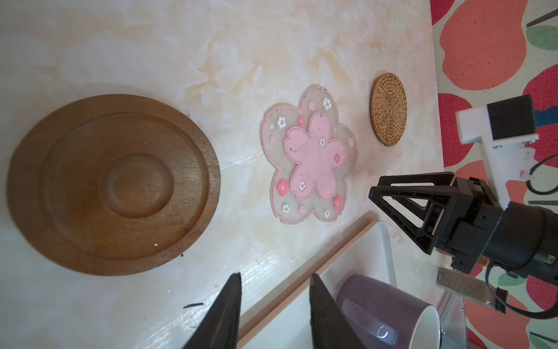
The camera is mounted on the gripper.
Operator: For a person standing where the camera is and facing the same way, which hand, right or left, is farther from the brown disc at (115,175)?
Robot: right
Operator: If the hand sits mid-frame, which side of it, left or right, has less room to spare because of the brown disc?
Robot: left
